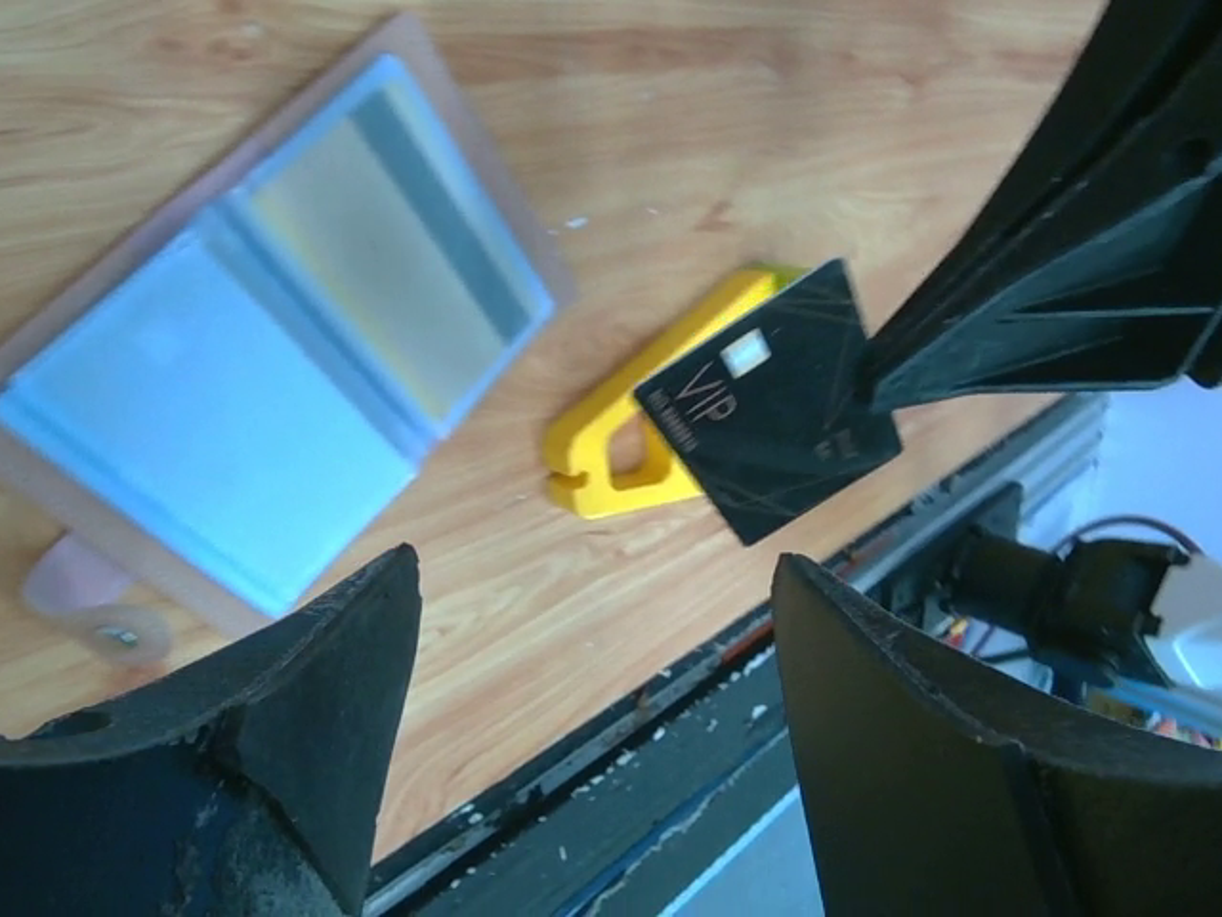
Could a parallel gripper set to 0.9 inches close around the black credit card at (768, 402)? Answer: no
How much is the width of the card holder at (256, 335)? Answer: about 3.9 inches
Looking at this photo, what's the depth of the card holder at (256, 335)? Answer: about 8.4 inches
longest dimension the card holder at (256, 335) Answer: about 6.1 inches
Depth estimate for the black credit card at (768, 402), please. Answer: about 7.7 inches
